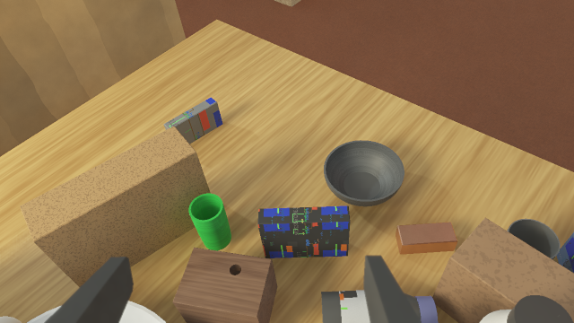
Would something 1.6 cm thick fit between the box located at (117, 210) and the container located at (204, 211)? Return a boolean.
False

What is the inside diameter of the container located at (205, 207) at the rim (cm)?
2.9

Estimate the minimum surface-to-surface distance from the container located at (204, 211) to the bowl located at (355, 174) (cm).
10.9

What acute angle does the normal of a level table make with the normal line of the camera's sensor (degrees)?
41

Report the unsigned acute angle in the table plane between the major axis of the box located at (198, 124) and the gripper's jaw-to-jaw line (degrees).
41

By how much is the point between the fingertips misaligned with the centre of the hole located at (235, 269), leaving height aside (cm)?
12.3

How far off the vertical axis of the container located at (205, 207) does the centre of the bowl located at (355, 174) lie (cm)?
16.8

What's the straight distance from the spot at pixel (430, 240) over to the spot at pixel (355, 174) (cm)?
11.6

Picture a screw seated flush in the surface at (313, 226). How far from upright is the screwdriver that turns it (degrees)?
88

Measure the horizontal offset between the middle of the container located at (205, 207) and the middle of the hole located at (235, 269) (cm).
7.3

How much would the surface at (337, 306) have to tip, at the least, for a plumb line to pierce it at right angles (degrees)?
3

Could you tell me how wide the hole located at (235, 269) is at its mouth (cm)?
1.0

